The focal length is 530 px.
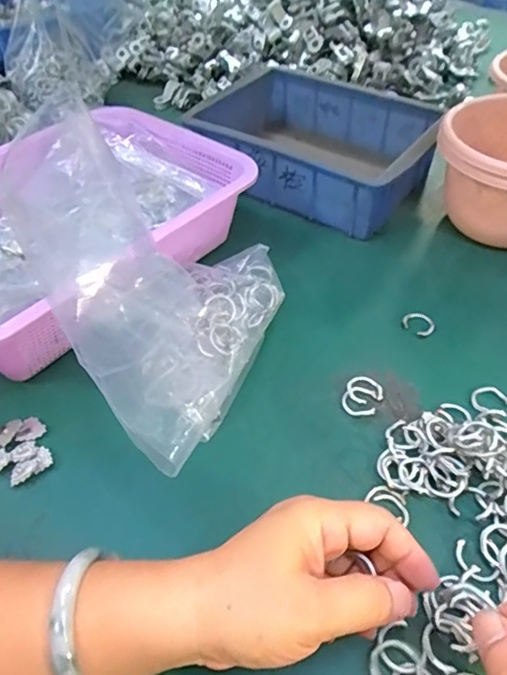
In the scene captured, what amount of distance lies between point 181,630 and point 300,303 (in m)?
0.292

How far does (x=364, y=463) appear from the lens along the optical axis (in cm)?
35.5

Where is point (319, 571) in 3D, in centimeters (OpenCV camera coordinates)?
(3.0, 10.6, 23.7)

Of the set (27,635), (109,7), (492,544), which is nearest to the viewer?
(27,635)

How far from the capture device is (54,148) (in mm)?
508

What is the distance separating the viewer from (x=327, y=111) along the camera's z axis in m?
0.635

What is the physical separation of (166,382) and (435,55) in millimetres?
644

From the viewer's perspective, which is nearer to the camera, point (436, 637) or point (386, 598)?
point (386, 598)

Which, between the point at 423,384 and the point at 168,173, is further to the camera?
the point at 168,173

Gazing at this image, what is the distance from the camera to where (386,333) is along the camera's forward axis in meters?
0.439

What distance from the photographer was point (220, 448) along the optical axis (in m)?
0.366

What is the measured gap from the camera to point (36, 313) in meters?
0.341

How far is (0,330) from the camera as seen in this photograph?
1.083ft

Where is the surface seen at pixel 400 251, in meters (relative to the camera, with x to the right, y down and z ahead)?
(0.145, -0.085, 0.519)

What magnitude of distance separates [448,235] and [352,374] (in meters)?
0.216

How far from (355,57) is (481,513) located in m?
0.608

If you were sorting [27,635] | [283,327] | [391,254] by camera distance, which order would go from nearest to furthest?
[27,635] < [283,327] < [391,254]

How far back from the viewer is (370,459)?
357mm

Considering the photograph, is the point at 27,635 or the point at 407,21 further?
the point at 407,21

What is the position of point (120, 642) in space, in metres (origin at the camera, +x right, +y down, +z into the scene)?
(-0.056, 0.130, 0.223)

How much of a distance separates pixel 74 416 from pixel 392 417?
0.753ft

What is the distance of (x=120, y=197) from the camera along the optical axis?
47.2cm

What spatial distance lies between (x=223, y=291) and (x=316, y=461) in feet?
0.510
